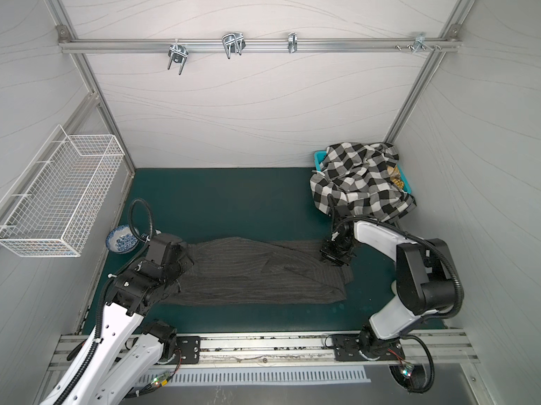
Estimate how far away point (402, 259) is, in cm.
49.6
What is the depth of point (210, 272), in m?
0.82
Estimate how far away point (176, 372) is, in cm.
71.3
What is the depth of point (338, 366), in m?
0.73
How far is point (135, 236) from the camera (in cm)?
63.6
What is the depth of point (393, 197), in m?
0.97
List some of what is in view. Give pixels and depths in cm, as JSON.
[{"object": "horizontal aluminium rail", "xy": [66, 45], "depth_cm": 79.2}, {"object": "white slotted cable duct", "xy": [143, 378], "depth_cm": 70.8}, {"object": "metal bracket with bolts", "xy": [418, 42], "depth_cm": 79.1}, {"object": "aluminium base rail", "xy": [269, 350], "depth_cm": 76.3}, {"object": "yellow patterned cloth", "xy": [392, 171], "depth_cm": 108.1}, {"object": "metal double hook", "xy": [234, 43], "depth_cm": 79.1}]
